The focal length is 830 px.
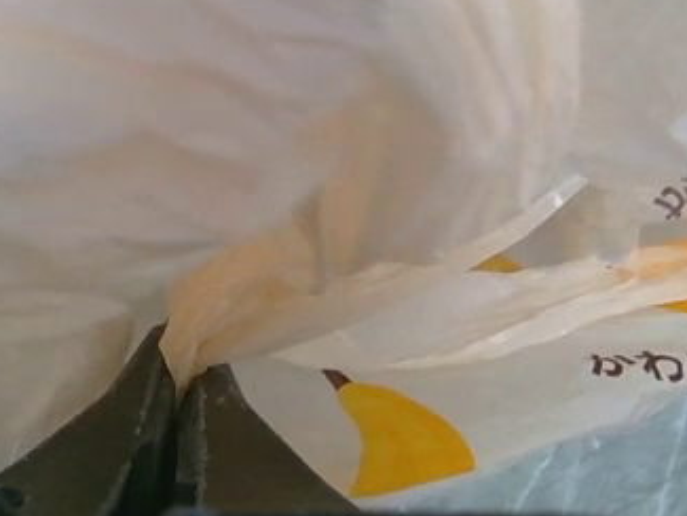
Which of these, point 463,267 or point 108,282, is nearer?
point 108,282

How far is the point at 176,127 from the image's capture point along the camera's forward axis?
20.6 centimetres

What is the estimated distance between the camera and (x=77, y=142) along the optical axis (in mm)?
195

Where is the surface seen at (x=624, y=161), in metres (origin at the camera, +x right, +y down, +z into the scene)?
(0.083, -0.029, 0.260)

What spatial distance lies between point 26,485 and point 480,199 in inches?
7.02

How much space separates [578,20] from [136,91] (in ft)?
0.44

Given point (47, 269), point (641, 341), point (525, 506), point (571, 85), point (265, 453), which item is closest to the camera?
point (265, 453)

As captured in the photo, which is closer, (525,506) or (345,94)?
(345,94)

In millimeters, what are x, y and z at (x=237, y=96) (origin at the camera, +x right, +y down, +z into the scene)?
(-27, -42, 212)

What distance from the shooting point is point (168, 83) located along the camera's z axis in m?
0.20

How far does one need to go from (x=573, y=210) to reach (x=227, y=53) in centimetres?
11.2

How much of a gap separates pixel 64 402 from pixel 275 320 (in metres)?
0.06

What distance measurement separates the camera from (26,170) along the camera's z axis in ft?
0.63

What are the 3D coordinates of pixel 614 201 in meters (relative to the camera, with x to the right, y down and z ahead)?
(0.079, -0.017, 0.259)

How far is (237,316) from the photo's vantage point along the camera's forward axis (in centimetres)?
18.1

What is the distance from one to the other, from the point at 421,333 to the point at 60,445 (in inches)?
5.09

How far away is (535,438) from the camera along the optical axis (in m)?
0.19

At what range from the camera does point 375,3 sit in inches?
8.64

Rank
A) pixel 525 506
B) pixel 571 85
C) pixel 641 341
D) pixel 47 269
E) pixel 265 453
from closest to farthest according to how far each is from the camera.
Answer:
pixel 265 453 → pixel 47 269 → pixel 641 341 → pixel 571 85 → pixel 525 506

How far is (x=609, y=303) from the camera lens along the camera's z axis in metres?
0.23

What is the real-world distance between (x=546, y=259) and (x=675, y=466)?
0.573 ft

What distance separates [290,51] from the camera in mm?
215

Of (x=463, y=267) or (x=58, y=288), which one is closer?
(x=58, y=288)
